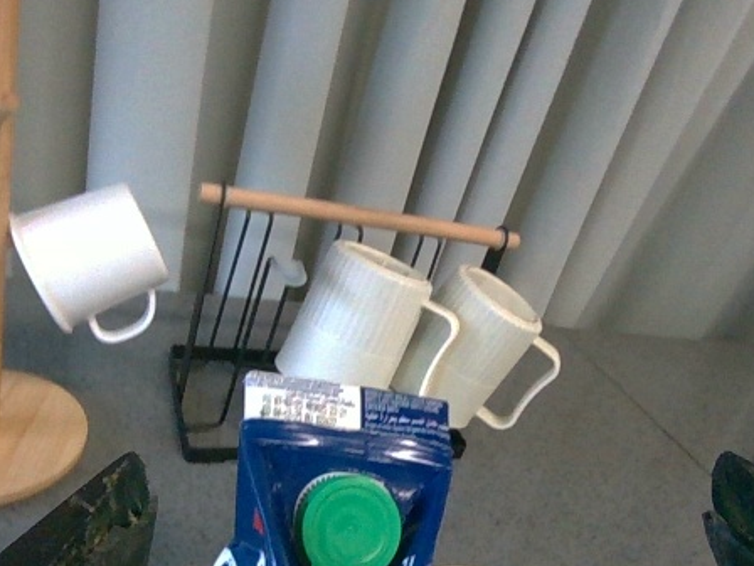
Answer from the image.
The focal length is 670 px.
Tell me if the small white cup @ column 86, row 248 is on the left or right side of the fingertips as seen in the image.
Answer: Left
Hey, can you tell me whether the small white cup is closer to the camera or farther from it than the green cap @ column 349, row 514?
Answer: Farther
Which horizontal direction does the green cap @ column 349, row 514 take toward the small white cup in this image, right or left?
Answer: Left
